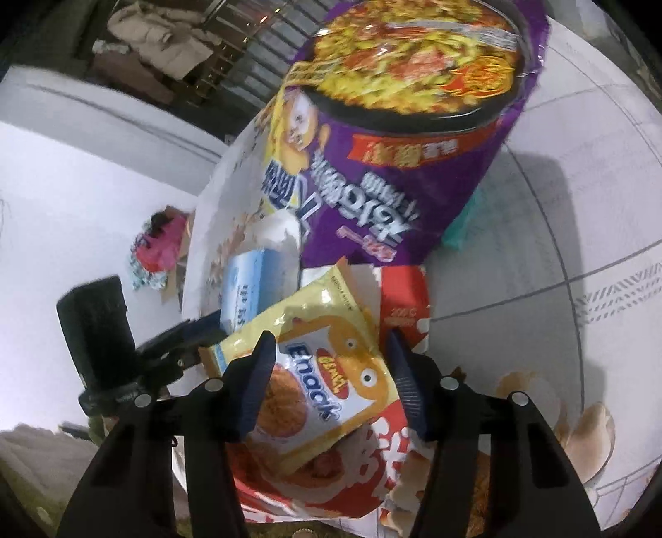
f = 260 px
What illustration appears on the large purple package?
A dark bowl or pan of noodles

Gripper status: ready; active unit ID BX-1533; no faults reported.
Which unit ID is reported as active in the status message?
The active unit ID is BX-1533.

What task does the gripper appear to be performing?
The gripper appears to be grasping or positioning itself around a yellow snack packet.

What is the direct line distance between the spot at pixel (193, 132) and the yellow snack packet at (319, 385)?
143.4 centimeters

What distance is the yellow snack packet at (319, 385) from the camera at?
12.5 centimeters

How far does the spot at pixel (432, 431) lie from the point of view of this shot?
5.7 centimeters

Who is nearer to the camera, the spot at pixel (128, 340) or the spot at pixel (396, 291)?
the spot at pixel (396, 291)

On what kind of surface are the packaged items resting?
A whitish surface with dark lines

